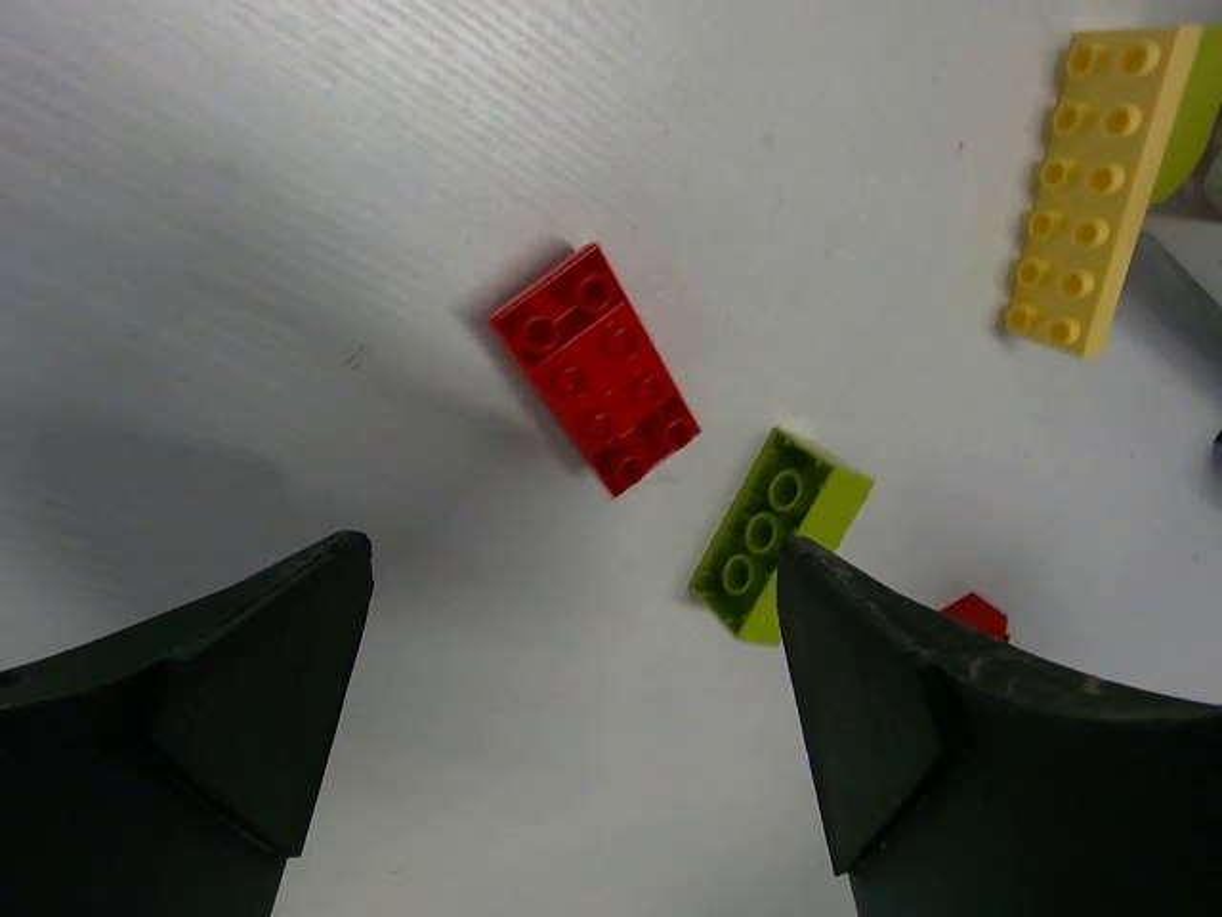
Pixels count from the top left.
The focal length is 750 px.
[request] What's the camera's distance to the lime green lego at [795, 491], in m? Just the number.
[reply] 0.243
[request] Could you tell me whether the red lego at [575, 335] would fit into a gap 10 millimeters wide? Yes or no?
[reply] No
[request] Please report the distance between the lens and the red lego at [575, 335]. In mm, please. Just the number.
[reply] 183
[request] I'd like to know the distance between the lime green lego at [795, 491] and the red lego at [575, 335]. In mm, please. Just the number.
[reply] 101
